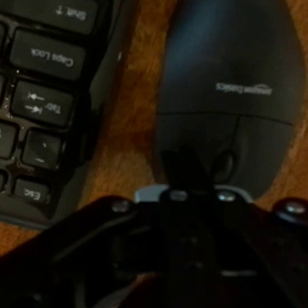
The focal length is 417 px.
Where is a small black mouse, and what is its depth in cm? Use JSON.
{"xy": [233, 42], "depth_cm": 16.3}
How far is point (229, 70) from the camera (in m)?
0.162
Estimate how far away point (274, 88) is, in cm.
16.3
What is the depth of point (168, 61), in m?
0.174
